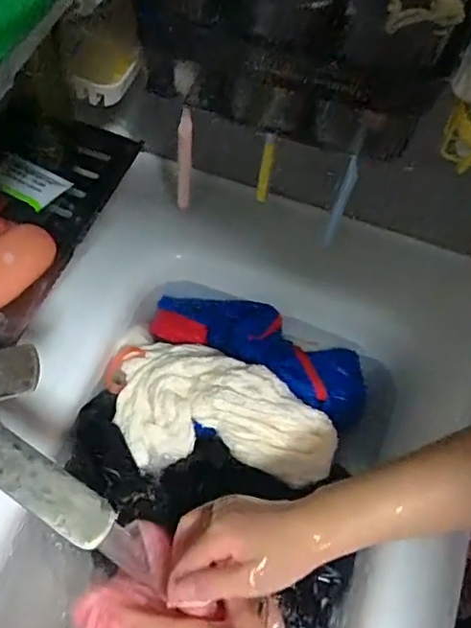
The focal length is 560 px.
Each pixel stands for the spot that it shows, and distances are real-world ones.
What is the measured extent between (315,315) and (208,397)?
0.18 m

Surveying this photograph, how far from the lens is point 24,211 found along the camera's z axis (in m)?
0.46

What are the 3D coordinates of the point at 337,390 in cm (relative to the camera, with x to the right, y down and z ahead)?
(10.9, 8.8, 66.3)

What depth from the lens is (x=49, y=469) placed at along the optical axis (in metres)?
0.39

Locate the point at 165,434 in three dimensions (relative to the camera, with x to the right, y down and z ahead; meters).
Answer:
(-0.075, 0.124, 0.566)

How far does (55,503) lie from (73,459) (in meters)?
0.17

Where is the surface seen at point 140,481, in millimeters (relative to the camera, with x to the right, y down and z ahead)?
(-97, 168, 549)

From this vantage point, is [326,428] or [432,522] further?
[326,428]

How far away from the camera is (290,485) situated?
0.56m

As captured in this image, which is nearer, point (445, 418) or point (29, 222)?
point (29, 222)

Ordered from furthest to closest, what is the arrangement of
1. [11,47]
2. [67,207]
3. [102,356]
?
[102,356]
[67,207]
[11,47]

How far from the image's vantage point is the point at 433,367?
658mm

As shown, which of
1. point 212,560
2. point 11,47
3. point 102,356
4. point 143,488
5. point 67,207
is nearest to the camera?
point 11,47

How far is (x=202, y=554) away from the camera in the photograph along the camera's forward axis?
41.2 cm

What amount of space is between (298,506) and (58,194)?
0.33 m

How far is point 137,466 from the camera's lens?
0.56m

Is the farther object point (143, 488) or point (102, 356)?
point (102, 356)

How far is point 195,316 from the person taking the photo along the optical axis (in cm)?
64.9

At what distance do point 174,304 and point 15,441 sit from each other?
301 millimetres

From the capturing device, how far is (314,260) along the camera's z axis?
675mm

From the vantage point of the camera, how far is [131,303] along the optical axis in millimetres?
646

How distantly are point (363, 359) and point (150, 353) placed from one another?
24.2 centimetres

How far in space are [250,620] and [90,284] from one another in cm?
37.2
